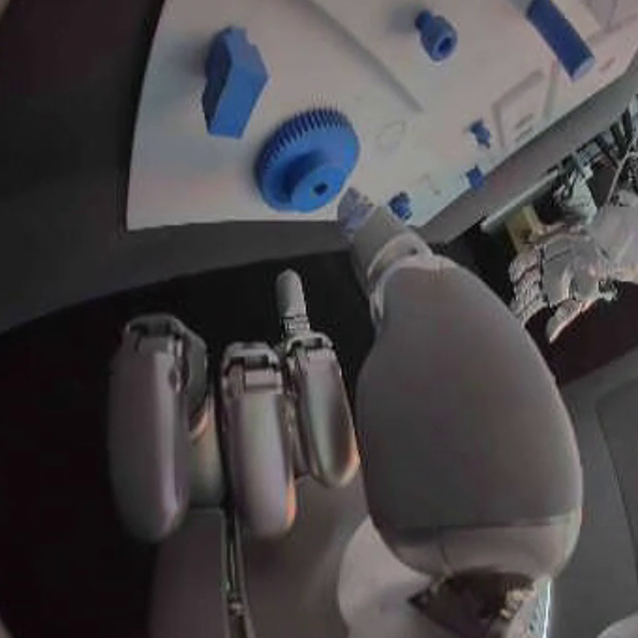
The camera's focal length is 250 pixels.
Input: Depth check: is point (310,36) in front of point (562,372) from the camera's point of view? True or false?
Output: true
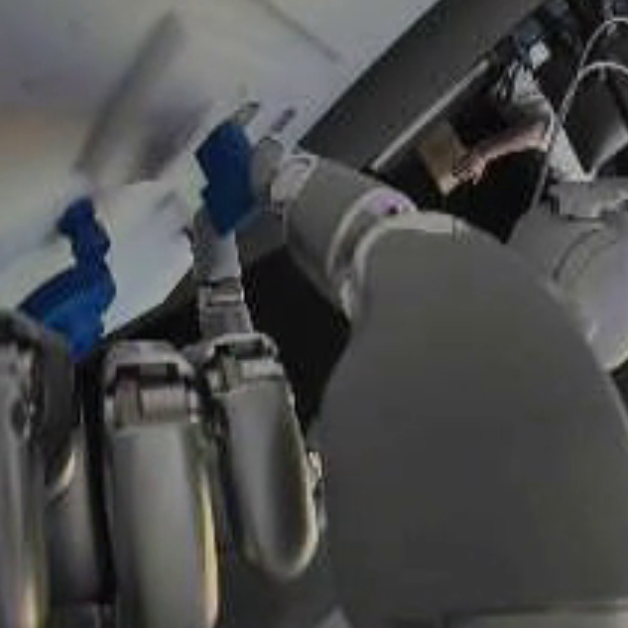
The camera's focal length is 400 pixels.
Input: Depth check: is point (218,25) in front of point (102,206) from the camera's point of view? True or false?
Output: true
